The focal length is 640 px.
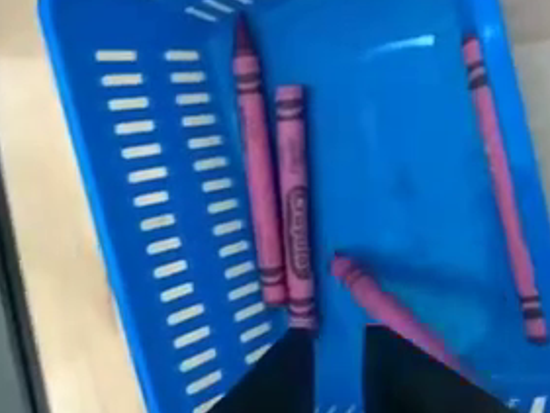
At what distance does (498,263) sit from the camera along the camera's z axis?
17.1 centimetres

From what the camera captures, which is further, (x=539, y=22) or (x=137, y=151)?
(x=137, y=151)

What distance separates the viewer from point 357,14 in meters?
0.184

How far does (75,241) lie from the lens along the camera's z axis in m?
0.267

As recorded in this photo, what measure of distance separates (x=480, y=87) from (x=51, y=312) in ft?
0.681

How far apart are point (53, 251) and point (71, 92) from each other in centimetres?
12.3

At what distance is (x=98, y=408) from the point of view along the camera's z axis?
27.4 centimetres

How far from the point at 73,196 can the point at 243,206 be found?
9.1 cm

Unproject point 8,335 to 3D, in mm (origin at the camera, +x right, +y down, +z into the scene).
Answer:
(-125, 61, 297)

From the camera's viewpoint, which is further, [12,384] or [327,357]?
[12,384]

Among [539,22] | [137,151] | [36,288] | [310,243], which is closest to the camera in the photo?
[539,22]

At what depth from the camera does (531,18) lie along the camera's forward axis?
16.0cm

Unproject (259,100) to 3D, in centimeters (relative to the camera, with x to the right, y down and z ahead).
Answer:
(-0.5, -3.2, 19.9)

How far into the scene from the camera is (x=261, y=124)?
199 mm

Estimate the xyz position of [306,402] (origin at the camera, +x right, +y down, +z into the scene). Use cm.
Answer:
(0.4, 2.4, 7.6)

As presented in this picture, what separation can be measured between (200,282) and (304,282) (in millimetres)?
32

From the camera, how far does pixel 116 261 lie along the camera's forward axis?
0.170 metres

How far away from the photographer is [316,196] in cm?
19.9

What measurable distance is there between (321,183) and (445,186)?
39 mm

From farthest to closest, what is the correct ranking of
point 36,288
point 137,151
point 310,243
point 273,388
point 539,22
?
point 36,288 → point 310,243 → point 137,151 → point 539,22 → point 273,388

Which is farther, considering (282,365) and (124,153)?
(124,153)

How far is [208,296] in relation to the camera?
19.0 centimetres

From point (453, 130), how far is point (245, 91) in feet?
0.211
